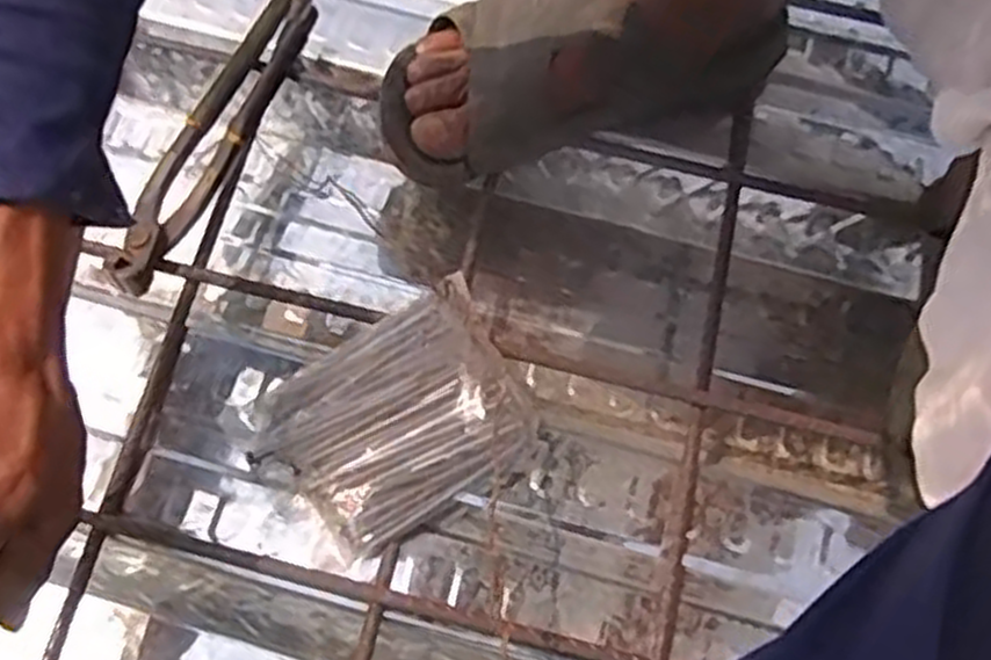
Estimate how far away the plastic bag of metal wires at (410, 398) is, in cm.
50.5
